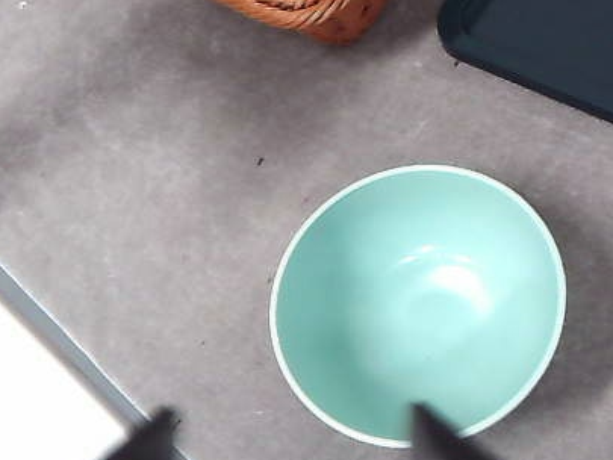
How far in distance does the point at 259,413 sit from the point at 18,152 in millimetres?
282

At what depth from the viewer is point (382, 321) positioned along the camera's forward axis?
0.330 metres

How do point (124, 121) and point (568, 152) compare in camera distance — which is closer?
point (568, 152)

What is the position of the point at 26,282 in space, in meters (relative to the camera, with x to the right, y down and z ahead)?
(-0.181, 0.034, 0.436)

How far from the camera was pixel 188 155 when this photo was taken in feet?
1.405

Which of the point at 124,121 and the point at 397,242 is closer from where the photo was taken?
the point at 397,242

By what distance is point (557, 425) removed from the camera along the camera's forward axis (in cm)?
28.7

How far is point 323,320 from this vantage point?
1.045ft

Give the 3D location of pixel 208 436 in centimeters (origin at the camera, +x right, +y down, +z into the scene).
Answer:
(-5.0, 10.6, 34.4)

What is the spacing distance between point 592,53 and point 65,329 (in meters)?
0.328

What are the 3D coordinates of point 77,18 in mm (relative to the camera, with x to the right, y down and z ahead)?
(-175, -161, 528)

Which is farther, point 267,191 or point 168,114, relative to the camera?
point 168,114

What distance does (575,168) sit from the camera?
330mm

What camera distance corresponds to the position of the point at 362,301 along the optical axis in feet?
1.085

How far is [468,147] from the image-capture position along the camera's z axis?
0.357 metres

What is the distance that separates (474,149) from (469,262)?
0.220ft

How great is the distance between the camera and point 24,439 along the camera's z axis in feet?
1.260

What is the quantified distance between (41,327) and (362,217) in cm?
23.3

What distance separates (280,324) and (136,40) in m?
0.284

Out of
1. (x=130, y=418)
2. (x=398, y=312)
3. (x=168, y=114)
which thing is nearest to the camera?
(x=398, y=312)

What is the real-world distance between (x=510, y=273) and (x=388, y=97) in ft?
0.438

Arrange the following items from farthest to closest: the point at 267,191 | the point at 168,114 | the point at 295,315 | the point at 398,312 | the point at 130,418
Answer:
the point at 168,114, the point at 267,191, the point at 130,418, the point at 398,312, the point at 295,315

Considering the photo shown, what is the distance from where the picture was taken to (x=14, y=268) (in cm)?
44.5
